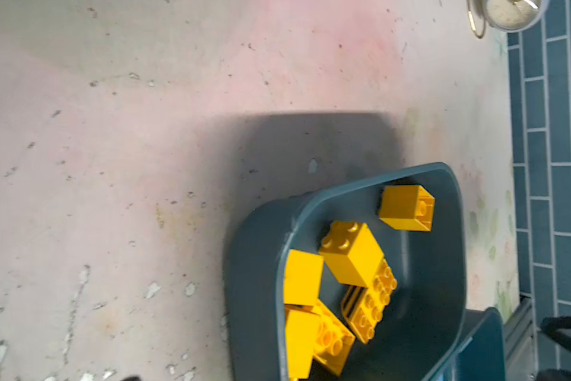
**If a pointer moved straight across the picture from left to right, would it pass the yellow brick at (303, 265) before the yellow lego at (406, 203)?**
Yes.

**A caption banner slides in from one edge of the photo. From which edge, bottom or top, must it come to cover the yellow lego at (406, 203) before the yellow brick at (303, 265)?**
Top.

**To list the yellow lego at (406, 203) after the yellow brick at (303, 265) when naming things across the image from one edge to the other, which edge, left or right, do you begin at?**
Left.

